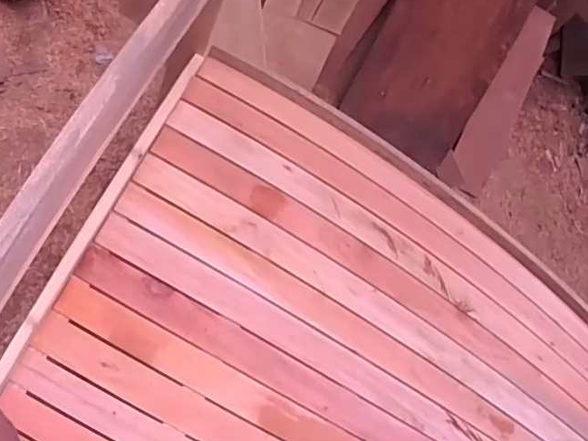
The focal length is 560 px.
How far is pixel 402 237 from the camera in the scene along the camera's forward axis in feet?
4.10

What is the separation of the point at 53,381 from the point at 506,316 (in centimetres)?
104.4

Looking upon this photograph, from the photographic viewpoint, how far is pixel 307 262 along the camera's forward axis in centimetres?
114.1

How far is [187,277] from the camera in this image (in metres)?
1.03

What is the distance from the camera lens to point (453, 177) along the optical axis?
1.68 m

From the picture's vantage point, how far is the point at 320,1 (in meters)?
1.47

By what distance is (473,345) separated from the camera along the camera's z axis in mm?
1238

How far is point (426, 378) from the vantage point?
3.788 feet

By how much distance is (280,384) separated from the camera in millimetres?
1034

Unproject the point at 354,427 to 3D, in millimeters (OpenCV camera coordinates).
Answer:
(139, 404, 1067)

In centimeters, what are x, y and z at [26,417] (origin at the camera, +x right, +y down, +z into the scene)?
(-45.3, 34.5, 84.1)

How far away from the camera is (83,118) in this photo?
0.52 meters

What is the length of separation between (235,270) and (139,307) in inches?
8.04

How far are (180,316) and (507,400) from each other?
815 mm

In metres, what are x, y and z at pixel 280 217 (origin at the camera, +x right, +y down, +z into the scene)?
(-0.027, -0.006, 1.148)
